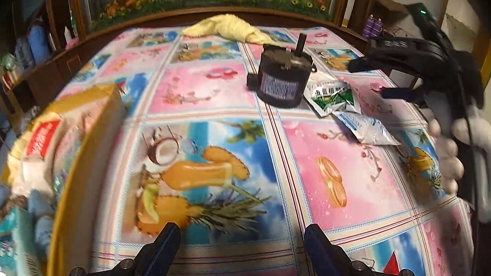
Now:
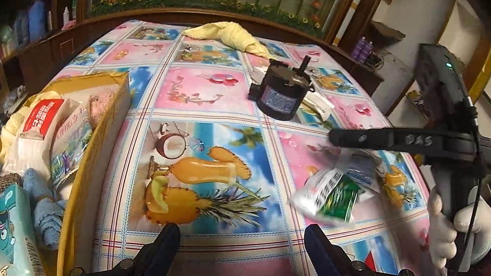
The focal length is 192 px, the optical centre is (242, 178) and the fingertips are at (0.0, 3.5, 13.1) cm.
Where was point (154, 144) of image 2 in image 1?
[147, 152]
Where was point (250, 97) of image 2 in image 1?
[250, 87]
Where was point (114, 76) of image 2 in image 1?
[104, 89]
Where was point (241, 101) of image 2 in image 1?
[241, 93]
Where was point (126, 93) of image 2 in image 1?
[118, 104]
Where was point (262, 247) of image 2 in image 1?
[260, 257]
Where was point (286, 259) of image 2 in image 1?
[289, 269]
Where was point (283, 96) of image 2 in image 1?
[282, 81]
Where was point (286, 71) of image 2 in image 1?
[284, 54]
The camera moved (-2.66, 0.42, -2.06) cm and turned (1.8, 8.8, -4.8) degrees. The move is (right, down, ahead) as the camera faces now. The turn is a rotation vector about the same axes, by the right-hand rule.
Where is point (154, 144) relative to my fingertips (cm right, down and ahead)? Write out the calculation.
Match in image 1: (147, 152)
Lens distortion: small
With the camera's turn undone = (147, 152) rotated by (-1.8, -8.8, 4.8) degrees = (110, 146)
Shift in x = 110 - 154 = -44 px
Pixels from centre = 110 - 242 = -132 px
Depth = (focal length * move right - pixels from centre * move ahead) / shift = (192 * (-2.66) - (-132) * (-2.06)) / (-44) = (-510.72 - 271.92) / (-44) = -782.64 / (-44) = 17.8 cm
Right of the camera ≈ -8.8 cm
Down from the camera ≈ -3.4 cm
Offset = (right, down, depth) - fingertips = (-8.8, -3.4, 17.8) - (0.0, 3.5, 13.1) = (-8.8, -6.9, 4.7) cm
Between the fingers? no
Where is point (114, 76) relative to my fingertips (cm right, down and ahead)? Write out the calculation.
Match in image 1: (104, 89)
Lens distortion: too large to triangulate
Estimated depth ≈ 15.7 cm
Right of the camera ≈ -14.3 cm
Down from the camera ≈ -11.5 cm
Offset = (right, down, depth) - fingertips = (-14.3, -11.5, 15.7) - (0.0, 3.5, 13.1) = (-14.3, -15.0, 2.6) cm
Between the fingers? no
